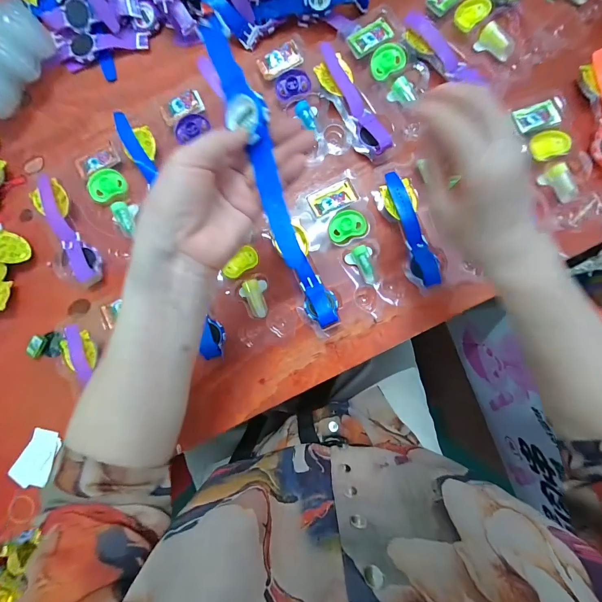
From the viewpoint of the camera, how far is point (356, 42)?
0.393 m

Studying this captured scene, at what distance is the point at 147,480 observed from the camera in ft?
0.838

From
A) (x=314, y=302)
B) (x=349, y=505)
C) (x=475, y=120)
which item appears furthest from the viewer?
(x=314, y=302)

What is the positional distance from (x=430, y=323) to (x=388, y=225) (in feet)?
0.428

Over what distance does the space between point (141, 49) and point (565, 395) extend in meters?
0.639

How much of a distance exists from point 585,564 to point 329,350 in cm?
25.5

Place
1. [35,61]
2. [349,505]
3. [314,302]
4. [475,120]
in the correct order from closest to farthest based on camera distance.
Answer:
[475,120]
[349,505]
[314,302]
[35,61]

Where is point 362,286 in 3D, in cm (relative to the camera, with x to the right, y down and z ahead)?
(7.7, -1.8, 38.0)

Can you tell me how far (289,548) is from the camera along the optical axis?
0.224m

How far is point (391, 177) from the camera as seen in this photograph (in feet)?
1.223

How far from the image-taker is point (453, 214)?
24.1 centimetres

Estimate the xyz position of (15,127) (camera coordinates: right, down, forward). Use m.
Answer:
(-0.381, -0.231, 0.409)

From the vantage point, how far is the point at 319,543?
0.222 m

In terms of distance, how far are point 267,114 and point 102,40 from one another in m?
0.357

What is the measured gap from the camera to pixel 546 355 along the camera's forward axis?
28.2 cm

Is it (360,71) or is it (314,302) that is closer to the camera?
(314,302)

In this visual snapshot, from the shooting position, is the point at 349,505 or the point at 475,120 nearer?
the point at 475,120

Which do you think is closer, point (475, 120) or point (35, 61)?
point (475, 120)

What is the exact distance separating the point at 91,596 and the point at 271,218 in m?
0.258

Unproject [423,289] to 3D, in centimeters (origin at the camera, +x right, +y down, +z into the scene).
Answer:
(14.5, -1.3, 36.3)

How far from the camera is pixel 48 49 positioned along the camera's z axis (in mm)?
413

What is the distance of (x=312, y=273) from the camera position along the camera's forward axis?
1.189 feet

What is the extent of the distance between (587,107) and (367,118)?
0.921 feet
